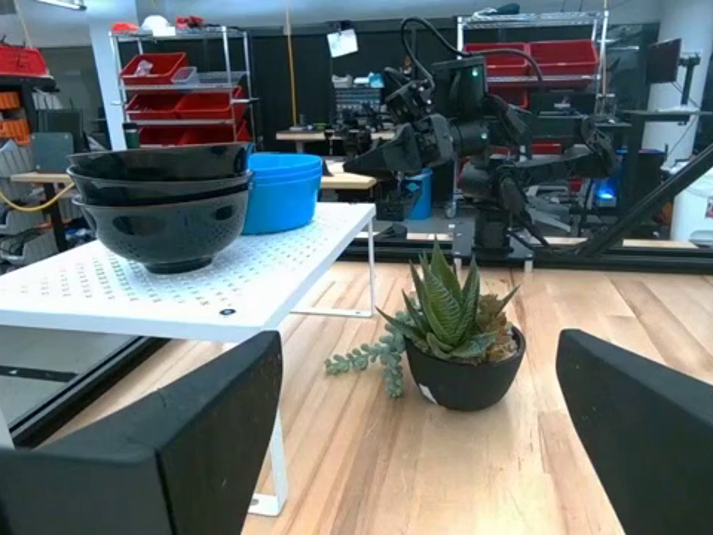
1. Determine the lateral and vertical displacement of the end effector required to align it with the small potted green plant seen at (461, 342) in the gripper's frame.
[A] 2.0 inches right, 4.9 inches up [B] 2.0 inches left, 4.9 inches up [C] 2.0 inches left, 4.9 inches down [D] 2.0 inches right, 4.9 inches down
D
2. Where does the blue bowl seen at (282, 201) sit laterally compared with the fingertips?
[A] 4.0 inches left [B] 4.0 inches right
A
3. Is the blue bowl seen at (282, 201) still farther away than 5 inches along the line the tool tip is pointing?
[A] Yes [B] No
A
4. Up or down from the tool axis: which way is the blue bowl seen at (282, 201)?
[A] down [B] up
A
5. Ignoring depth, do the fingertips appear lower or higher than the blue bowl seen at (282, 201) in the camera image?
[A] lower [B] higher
A
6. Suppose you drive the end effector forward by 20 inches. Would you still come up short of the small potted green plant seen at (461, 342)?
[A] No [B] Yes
A
